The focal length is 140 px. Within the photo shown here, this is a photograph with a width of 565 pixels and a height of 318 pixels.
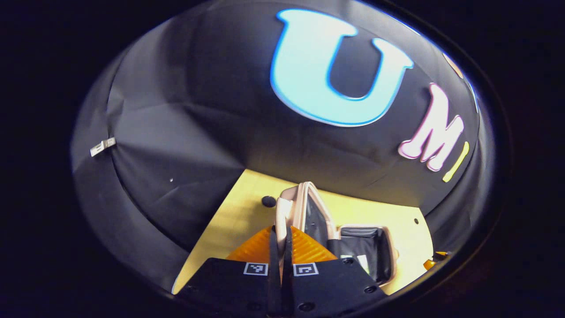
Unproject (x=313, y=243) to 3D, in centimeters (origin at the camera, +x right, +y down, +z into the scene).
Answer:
(2.5, 7.5, 9.4)

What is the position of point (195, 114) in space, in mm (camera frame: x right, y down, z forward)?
(-210, -129, 280)

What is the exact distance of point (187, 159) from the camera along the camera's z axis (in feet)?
1.163

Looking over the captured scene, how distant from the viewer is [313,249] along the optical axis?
0.277 feet

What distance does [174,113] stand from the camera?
266 mm

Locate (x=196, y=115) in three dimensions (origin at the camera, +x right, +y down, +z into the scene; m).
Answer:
(-0.207, -0.127, 0.282)

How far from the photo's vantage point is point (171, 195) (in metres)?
0.361

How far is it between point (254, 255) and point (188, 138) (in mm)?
369

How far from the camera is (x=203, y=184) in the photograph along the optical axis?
0.430 m

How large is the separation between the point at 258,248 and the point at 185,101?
0.358 metres

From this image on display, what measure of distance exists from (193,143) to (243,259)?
14.59 inches

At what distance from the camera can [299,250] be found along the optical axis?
0.278 ft

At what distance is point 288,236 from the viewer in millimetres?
107

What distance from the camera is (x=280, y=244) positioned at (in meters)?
0.100

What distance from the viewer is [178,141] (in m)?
0.311
